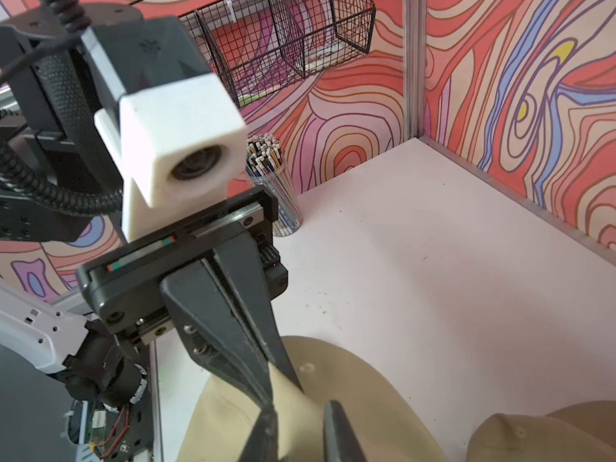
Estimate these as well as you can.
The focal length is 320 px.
Euclidean point (499, 135)–point (208, 21) (cm) = 57.2
lens-to-point (11, 291) distance (cm) = 38.2
range to point (499, 135) (cm) = 64.2
nearer to lens (point (301, 203) / point (128, 124)) = point (128, 124)
true distance point (453, 291) to point (218, 345) (cm) = 46.6
dist point (11, 291) to point (301, 203) (cm) = 51.9
